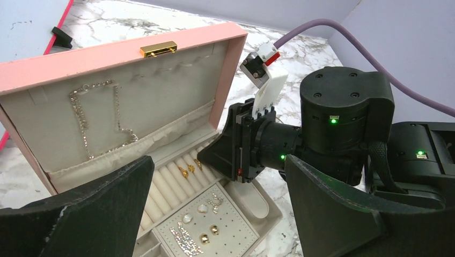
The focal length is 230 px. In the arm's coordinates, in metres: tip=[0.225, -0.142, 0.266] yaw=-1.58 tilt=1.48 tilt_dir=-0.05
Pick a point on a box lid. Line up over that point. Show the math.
Box lid: pixel (168, 89)
Going straight down, the gripper lands at: (168, 223)
Gap right in the image ≈ -0.035 m
Gap up in the image ≈ 0.117 m
Image right, in the arm's axes = (cos(yaw), sin(yaw)) = (cos(-1.58), sin(-1.58)) = (-0.009, -1.000)
Image up, in the arm's axes = (-sin(yaw), cos(yaw)) = (1.000, -0.009)
Move = gap right * image right + gap up * image up = -0.035 * (-0.009, -1.000) + 0.117 * (1.000, -0.009) = (0.117, 0.034) m
Goal = tip + move = (0.225, -0.142) + (0.117, 0.034) = (0.342, -0.108) m
Distance to move = sqrt(0.117^2 + 0.034^2) = 0.122 m
Lined up before the move (within 0.02 m)? 0.122 >= 0.02, so no
